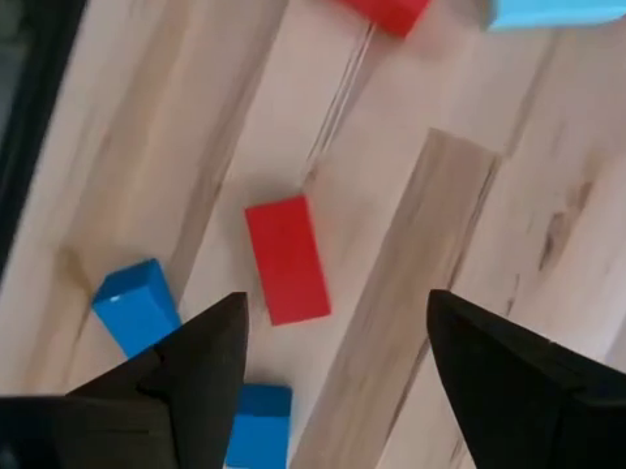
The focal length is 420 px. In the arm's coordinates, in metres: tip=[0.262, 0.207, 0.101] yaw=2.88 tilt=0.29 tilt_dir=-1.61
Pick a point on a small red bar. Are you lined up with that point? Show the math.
Small red bar: at (288, 258)
Going straight down, the gripper lands at: (338, 257)
Error right in the picture ≈ -0.025 m
Error up in the picture ≈ 0.001 m
Picture right, in the arm's axes = (cos(yaw), sin(yaw)) = (cos(2.88), sin(2.88)) = (-0.966, 0.259)
Picture up, in the arm's axes = (-sin(yaw), cos(yaw)) = (-0.259, -0.966)
Move = error right × picture right + error up × picture up = -0.025 × (-0.966, 0.259) + 0.001 × (-0.259, -0.966) = (0.024, -0.007) m
Target = tip + move = (0.262, 0.207) + (0.024, -0.007) = (0.286, 0.200) m
Length of the move = √(0.024² + (-0.007)²) = 0.025 m
Lined up (within 0.02 m)? 0.025 ≥ 0.02, so no
